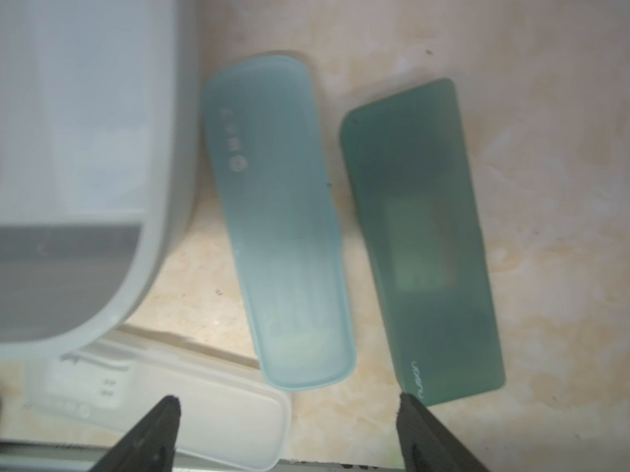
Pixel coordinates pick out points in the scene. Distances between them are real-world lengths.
The vector from the point at (x=540, y=325) to the point at (x=161, y=386) has a length of 28.9 cm.
The straight-line distance between the point at (x=30, y=93) and the point at (x=564, y=16) is 35.6 cm.
distance from the point at (x=531, y=454) to the point at (x=232, y=102) is roughly 33.9 cm
Between the point at (x=232, y=102) and the point at (x=540, y=325), the one closer to the camera is the point at (x=232, y=102).
